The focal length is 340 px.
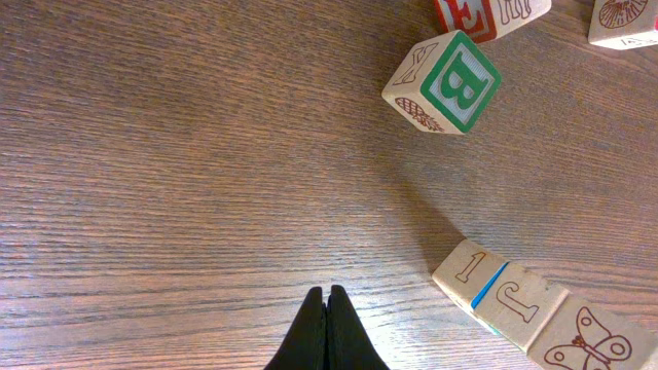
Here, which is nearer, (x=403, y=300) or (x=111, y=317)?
(x=111, y=317)

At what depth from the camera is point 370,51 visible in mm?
148

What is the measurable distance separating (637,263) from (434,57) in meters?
0.245

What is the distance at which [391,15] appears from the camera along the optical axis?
0.486 ft

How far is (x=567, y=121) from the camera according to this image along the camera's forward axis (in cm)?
19.5

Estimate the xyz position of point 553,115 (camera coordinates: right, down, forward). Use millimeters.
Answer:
(128, -40, 190)

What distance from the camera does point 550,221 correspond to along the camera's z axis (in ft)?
0.677

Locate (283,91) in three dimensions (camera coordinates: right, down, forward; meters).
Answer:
(-0.020, -0.039, 0.140)

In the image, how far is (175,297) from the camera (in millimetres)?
141

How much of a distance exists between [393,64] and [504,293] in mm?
115

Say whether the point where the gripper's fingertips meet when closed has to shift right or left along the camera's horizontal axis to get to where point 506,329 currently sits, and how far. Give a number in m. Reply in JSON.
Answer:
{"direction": "right", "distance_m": 0.074}

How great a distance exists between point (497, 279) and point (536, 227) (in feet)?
0.232

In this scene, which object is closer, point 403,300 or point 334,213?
point 334,213

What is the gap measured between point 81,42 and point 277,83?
69 mm

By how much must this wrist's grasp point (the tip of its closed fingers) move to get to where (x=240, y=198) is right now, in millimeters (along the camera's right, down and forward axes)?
(-38, -28, 47)

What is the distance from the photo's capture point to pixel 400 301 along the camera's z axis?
180mm

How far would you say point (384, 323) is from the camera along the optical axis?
0.588 ft

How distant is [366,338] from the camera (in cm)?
6.6

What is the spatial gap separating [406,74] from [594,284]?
214 mm

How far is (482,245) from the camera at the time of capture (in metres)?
0.192

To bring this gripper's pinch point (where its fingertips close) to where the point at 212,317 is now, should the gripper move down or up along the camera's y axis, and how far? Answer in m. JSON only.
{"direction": "down", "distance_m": 0.025}

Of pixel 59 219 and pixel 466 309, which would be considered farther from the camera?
pixel 466 309

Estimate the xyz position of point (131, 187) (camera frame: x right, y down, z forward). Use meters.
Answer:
(-0.077, 0.001, 0.128)

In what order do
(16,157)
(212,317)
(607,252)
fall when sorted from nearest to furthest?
(16,157) → (212,317) → (607,252)

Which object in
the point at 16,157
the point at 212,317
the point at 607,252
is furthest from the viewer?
the point at 607,252

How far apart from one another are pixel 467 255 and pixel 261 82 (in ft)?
0.441

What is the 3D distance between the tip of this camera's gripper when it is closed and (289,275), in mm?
64
